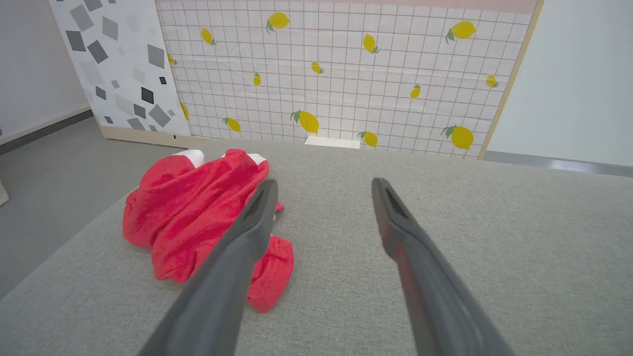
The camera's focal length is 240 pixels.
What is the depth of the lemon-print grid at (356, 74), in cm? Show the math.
Physical span: about 117.4 cm
Edge pixels: (177, 61), (505, 86)
Span in the image = sqrt((505 - 177)^2 + (86 - 61)^2) = 329 px
Distance = focal length * physical span / span in the image = 240 * 117.4 / 329 = 85.6 cm
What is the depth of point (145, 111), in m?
1.092
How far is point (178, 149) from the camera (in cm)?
115.5
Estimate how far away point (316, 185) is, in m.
0.350
